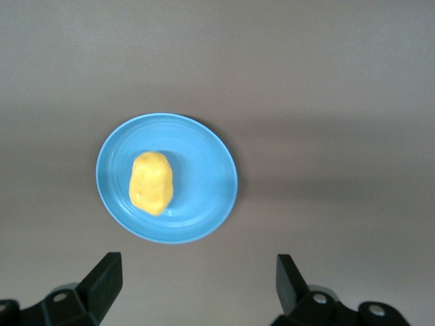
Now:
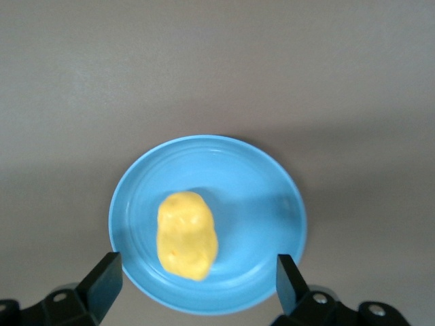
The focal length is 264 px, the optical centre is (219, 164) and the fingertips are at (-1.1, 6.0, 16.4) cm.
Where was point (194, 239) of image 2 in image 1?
[156, 185]
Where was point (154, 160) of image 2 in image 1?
[136, 125]
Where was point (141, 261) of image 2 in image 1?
[116, 196]
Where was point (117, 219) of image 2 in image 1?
[103, 164]
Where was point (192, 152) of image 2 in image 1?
[165, 124]
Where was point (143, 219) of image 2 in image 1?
[122, 166]
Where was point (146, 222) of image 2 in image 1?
[124, 168]
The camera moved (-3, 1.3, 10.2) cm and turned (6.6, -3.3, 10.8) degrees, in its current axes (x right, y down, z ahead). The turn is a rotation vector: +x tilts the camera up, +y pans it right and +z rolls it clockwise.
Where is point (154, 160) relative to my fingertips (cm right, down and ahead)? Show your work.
Match in image 1: (136, 125)
Lens distortion: small, but the shift is too small to rely on once the turn is undone
Depth ≈ 25.9 cm
Right of the camera = (x − centre x) × depth / focal length = (154 − 219) × 25.9 / 264 = -6.4 cm
Down from the camera = (y − centre y) × depth / focal length = (160 − 164) × 25.9 / 264 = -0.4 cm
From the fingertips = (right, down, depth) − fingertips = (-6.4, -0.4, 25.9) − (-1.1, 6.0, 16.4) = (-5.3, -6.4, 9.5) cm
Would closing now pinch that exact spot? no
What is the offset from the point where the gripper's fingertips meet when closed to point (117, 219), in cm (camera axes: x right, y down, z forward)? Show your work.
Match in image 1: (103, 164)
Lens distortion: small
Corrected for the turn = (103, 164) rotated by (-6.6, 3.3, -10.8) degrees = (124, 214)
Disparity in x = 124 − 117 = 7 px, too small to triangulate
Depth ≈ 27.1 cm
Right of the camera ≈ -10.5 cm
Down from the camera ≈ 5.8 cm
From the fingertips = (right, down, depth) − fingertips = (-10.5, 5.8, 27.1) − (-1.1, 6.0, 16.4) = (-9.4, -0.2, 10.7) cm
Would closing now pinch that exact spot? no
